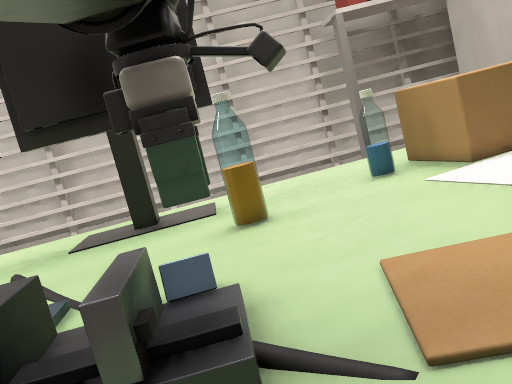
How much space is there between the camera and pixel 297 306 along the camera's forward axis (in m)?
0.48

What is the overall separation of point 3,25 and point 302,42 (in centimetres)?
409.3

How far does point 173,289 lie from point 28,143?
840mm

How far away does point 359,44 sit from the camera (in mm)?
4960

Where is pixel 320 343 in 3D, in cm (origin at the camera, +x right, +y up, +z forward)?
(5.3, -12.4, 39.7)

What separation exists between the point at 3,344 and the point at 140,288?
0.378ft

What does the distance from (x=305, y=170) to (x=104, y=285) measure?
4582 millimetres

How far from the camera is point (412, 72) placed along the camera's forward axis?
16.560ft

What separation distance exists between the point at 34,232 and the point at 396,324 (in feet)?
15.73

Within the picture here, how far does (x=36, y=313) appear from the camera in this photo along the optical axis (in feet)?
1.53

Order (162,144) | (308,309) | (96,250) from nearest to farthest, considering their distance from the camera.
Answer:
1. (162,144)
2. (308,309)
3. (96,250)

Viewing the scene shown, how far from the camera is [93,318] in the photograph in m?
0.34

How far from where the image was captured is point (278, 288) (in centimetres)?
55.1

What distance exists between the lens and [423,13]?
4.76m

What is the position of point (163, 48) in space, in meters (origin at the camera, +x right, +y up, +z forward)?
(-0.075, 0.117, 0.395)

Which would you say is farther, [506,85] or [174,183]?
[506,85]

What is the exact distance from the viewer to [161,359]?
0.38 meters

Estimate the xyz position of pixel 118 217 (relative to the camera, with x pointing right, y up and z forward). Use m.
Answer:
(-1.398, -0.259, 4.920)

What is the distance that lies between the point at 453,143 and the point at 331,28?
13.750ft

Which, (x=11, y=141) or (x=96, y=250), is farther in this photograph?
(x=11, y=141)

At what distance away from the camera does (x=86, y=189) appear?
15.935ft

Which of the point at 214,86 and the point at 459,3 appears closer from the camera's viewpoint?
the point at 459,3

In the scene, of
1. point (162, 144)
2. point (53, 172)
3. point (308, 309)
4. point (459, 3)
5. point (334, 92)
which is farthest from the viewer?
point (334, 92)
